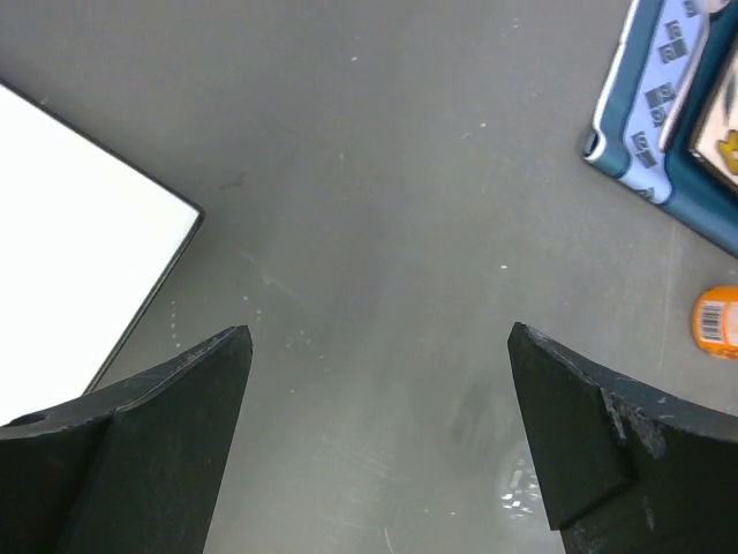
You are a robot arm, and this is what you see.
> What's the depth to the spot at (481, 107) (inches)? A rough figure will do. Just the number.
13
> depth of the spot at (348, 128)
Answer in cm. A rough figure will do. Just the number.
31
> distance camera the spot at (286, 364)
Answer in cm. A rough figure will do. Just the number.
29
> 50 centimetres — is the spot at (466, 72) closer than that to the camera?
yes
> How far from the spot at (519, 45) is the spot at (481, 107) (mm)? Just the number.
62
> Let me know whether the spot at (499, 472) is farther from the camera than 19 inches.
no
